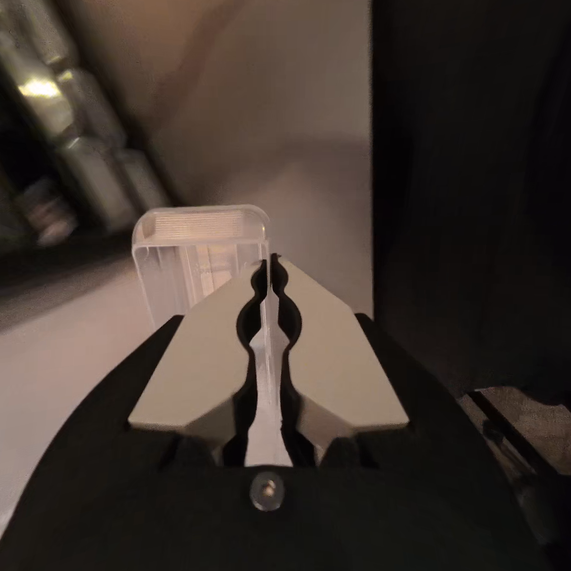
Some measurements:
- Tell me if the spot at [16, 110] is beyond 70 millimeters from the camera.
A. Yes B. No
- A.
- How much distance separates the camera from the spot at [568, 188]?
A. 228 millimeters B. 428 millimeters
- A.
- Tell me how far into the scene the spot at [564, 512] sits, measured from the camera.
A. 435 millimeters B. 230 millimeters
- B.
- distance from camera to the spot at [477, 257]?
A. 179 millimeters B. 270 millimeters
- B.
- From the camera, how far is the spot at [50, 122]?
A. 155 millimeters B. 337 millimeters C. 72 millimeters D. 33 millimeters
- A.
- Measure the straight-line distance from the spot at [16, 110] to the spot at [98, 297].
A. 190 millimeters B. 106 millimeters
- A.
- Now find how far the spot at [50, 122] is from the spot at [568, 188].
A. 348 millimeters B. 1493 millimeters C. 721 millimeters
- A.
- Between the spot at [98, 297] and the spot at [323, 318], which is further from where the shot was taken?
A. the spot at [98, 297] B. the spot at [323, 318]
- A.
